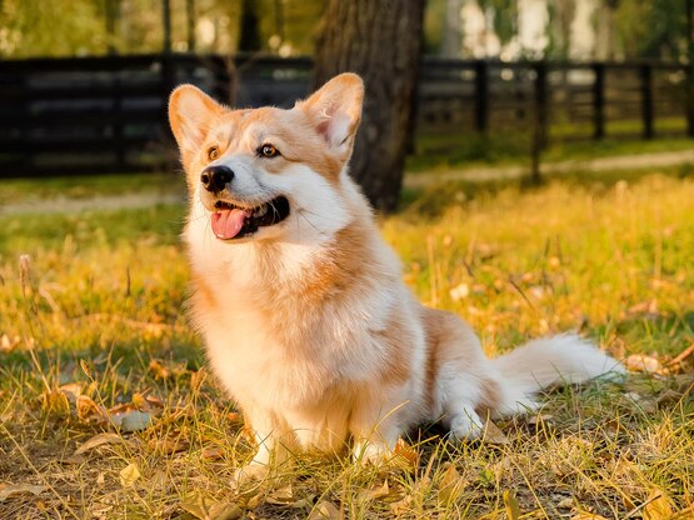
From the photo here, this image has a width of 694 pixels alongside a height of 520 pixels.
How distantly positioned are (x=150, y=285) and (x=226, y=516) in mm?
3023

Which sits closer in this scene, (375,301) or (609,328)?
(375,301)

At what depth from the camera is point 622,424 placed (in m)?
3.05

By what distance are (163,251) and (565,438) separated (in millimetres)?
4254

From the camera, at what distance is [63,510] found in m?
2.60

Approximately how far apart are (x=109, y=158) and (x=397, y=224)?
24.1 feet

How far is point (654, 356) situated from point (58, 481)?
246 cm

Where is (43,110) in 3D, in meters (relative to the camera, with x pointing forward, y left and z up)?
(13.37, 4.59, 2.26)

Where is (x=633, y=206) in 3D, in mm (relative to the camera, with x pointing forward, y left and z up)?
(6753, -2157, 400)

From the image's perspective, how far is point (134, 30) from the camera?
35694mm

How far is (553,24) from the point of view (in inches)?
417

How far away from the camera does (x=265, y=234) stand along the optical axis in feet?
8.99

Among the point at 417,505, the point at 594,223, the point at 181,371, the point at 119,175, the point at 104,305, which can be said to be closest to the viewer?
the point at 417,505

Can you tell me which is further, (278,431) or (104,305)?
(104,305)

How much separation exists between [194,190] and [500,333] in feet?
6.16

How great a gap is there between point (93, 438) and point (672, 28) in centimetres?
4422

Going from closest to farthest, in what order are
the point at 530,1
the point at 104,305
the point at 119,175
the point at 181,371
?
the point at 181,371
the point at 104,305
the point at 119,175
the point at 530,1

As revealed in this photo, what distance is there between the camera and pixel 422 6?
7.45 meters

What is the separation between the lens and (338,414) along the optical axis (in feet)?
9.09

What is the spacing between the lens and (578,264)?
225 inches

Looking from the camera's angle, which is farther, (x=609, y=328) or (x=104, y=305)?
(x=104, y=305)

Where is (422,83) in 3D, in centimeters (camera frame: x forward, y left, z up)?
(1522, -128, 302)

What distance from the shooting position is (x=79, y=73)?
44.1 feet
